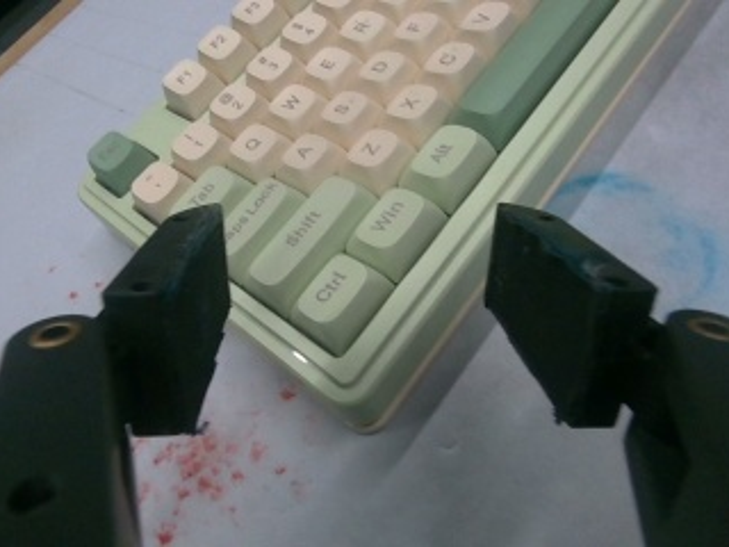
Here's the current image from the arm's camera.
When point (x=445, y=260) and point (x=42, y=447) are compared by distance to the camera, the closer is point (x=42, y=447).
The direct distance between point (x=42, y=447) and point (x=89, y=368) works out to 1.5 cm.
The distance from the camera to point (x=53, y=358) is 6.8 cm.
Point (x=620, y=495) sits 16.3 cm from the camera.
The z-distance from the camera to point (x=700, y=411) is 6.4 cm.
Measured in 3D, the distance from point (x=445, y=260) to point (x=700, y=411) is 11.9 cm.
